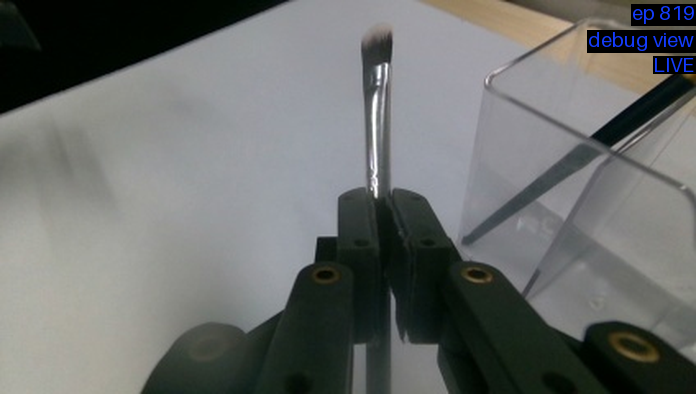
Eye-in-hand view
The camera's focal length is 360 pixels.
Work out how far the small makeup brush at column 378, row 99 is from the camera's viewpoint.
95 mm
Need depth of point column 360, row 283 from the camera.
72 mm
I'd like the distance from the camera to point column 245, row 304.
186 mm
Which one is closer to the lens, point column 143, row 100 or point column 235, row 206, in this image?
Point column 235, row 206
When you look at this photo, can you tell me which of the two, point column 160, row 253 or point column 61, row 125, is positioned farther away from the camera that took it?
Point column 61, row 125
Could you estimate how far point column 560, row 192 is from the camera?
112 mm
